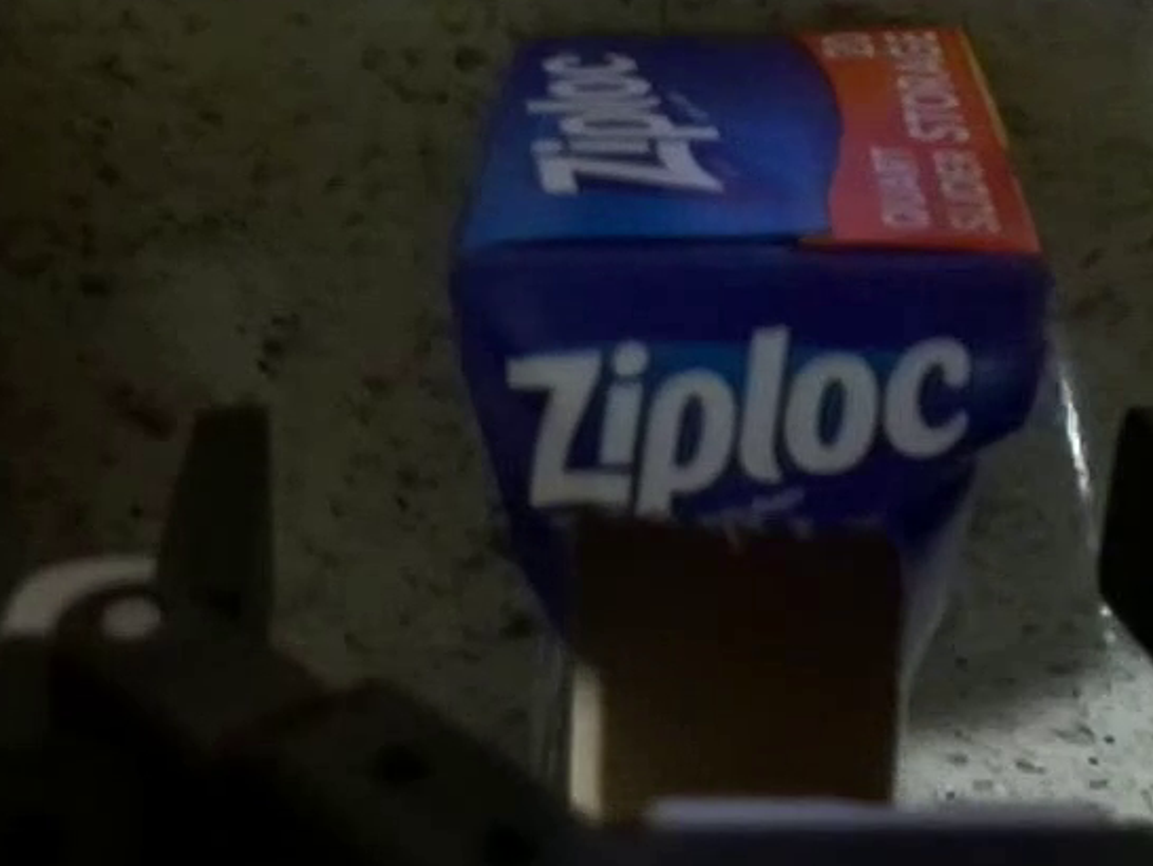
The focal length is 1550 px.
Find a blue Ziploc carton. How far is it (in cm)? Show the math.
Location: (750, 275)
Opposite edges: (459, 343), (1044, 343)
Size in the image = 1044 - 459 = 585 px
Actual size ≈ 5.7 cm
Distance = focal length * actual size / size in the image = 1550 * 5.7 / 585 = 15.1 cm
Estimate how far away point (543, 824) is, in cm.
8.7
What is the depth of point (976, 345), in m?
0.149
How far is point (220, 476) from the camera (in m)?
0.140
